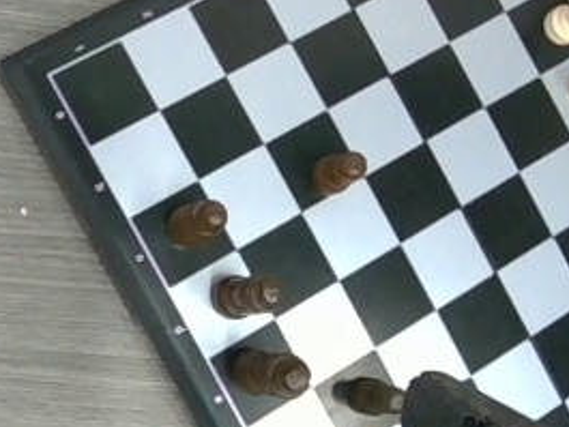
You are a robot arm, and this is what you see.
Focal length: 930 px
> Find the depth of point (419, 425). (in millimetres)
142
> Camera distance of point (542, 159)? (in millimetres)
423
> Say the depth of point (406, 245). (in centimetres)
39.6
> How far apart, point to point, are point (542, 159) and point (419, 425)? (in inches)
11.8
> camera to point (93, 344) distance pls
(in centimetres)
36.2
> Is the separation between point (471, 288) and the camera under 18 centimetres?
No
